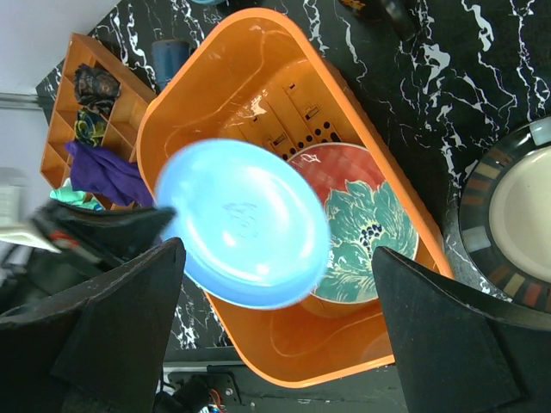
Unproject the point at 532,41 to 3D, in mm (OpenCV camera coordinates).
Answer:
(271, -180, 357)

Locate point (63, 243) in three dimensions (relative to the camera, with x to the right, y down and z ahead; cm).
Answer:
(-18.5, 2.9, 28.7)

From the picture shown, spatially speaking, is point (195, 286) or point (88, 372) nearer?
point (88, 372)

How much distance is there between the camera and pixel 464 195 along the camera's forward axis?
0.391m

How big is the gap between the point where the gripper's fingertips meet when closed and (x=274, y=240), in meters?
0.217

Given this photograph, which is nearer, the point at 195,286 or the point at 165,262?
the point at 165,262

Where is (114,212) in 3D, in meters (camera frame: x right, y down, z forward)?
(-0.172, 0.002, 0.351)

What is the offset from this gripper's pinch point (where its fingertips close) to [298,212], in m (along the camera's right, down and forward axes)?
(0.021, -0.018, 0.184)

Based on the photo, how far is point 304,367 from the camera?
1.328ft

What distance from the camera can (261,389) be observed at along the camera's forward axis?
2.106 feet

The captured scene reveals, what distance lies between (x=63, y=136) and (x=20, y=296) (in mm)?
601

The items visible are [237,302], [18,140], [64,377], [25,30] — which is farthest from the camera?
[18,140]

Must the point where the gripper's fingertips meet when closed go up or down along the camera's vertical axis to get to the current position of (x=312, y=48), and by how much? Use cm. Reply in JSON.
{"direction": "up", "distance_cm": 16.6}

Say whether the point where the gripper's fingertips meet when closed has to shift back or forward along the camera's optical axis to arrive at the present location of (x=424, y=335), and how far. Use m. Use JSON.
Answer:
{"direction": "back", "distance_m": 0.052}

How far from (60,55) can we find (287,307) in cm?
74.1

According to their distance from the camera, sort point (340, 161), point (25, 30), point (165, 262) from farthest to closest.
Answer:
1. point (25, 30)
2. point (340, 161)
3. point (165, 262)

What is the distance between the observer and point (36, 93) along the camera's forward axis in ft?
2.771

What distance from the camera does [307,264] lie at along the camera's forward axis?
1.155 ft

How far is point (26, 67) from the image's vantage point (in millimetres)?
748

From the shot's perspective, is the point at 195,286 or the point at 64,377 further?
the point at 195,286

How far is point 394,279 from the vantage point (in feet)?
0.402

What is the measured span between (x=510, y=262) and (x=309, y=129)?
0.990 feet

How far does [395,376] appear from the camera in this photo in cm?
50.7

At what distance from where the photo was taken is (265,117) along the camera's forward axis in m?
0.507

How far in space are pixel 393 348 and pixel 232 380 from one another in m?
0.637

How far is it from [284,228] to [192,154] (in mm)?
120

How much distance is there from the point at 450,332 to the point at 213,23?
23.33 inches
